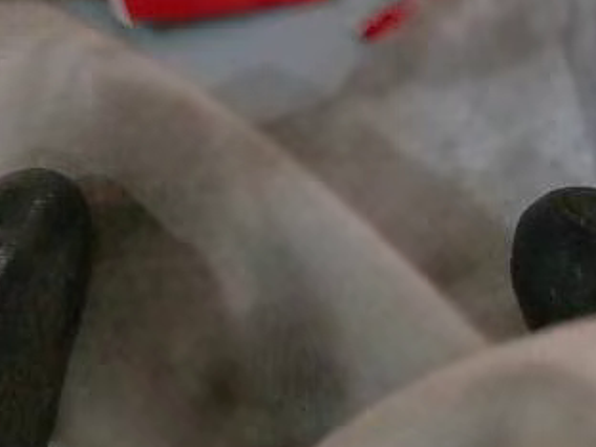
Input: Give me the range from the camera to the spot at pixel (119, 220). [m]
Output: The camera is 0.100 m from the spot at pixel (119, 220).
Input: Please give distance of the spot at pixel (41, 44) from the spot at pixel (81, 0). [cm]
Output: Roughly 7.6 cm in a straight line.
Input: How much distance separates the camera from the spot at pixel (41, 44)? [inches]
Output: Around 4.3 in.
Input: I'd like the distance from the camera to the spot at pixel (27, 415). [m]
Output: I'd estimate 0.075 m.
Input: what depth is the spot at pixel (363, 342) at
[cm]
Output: Roughly 9.4 cm from the viewpoint.
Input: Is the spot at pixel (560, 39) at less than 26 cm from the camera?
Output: Yes
